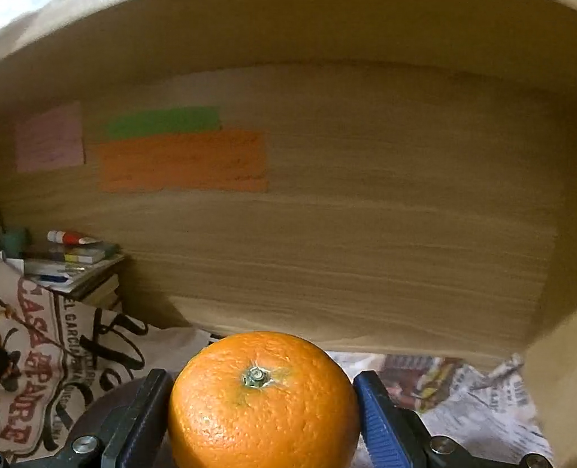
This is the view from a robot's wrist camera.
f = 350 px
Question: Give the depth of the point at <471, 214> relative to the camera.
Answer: Estimated at 308 mm.

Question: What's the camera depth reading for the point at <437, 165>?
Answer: About 304 mm from the camera.

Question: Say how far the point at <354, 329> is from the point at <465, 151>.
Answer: Around 224 mm, point to point.

